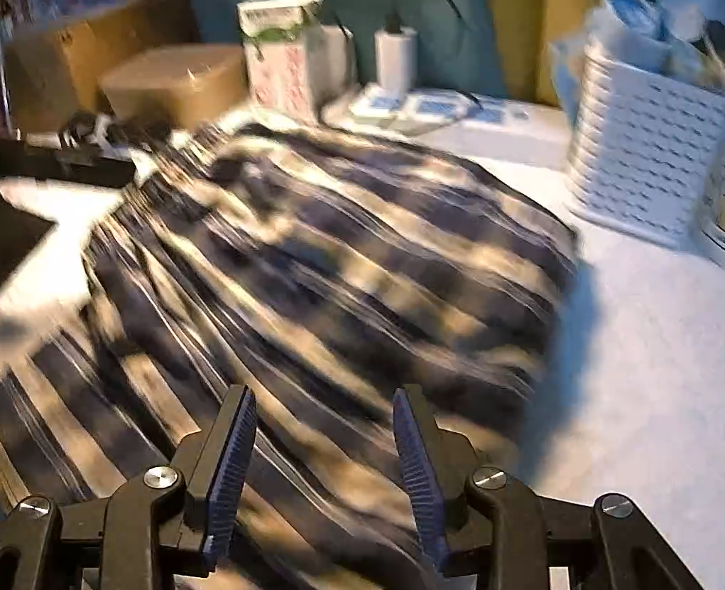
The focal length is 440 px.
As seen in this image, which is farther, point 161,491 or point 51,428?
point 51,428

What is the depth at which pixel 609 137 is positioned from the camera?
0.238 meters

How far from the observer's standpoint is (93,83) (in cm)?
38.5

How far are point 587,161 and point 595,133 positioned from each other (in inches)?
0.92

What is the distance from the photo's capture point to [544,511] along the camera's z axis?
0.069 m

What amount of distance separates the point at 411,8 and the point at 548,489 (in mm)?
367

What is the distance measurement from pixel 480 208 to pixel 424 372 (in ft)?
0.316

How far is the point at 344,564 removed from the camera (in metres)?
0.139

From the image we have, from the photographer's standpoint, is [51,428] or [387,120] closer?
[51,428]

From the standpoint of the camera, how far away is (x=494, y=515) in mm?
68

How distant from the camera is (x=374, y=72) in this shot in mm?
394

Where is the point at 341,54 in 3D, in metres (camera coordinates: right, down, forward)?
(-0.017, -0.231, 0.370)

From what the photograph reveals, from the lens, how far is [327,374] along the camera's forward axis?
18.8 centimetres

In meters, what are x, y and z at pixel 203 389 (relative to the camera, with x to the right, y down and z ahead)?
(-0.072, 0.044, 0.185)

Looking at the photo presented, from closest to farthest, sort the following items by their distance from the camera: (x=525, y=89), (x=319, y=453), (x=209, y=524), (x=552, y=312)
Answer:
(x=209, y=524) < (x=319, y=453) < (x=552, y=312) < (x=525, y=89)

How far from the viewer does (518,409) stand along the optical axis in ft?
0.577

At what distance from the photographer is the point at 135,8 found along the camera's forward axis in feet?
1.243

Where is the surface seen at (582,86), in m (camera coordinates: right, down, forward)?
(0.158, -0.144, 0.251)

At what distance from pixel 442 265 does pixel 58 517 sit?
7.29 inches

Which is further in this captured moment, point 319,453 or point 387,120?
point 387,120

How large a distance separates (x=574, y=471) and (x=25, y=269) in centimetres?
39.6

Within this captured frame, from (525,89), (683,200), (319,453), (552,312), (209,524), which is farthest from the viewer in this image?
(525,89)

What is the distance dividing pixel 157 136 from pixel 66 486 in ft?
1.131
